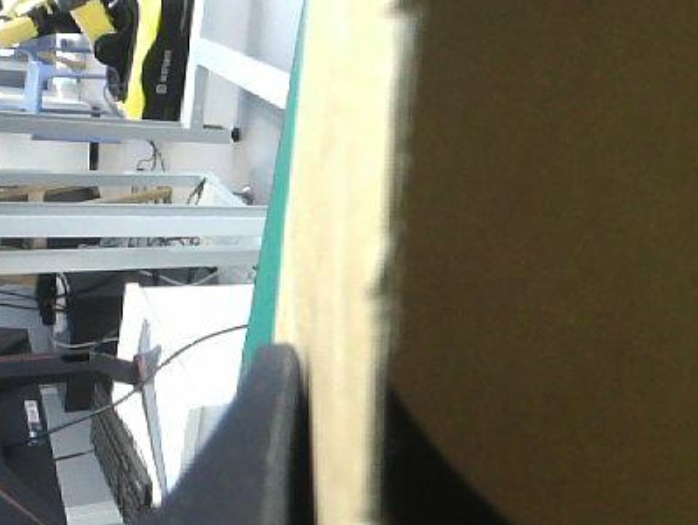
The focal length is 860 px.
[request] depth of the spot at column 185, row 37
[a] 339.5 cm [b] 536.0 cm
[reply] a
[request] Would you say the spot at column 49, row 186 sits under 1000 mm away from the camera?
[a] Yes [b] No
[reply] b
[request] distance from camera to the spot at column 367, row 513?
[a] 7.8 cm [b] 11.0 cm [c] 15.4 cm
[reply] a
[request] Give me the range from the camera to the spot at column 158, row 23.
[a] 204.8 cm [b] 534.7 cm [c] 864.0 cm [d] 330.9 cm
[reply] d
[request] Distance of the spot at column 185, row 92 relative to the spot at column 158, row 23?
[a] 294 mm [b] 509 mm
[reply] a
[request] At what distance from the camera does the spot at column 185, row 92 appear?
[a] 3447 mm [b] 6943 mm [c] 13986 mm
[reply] a
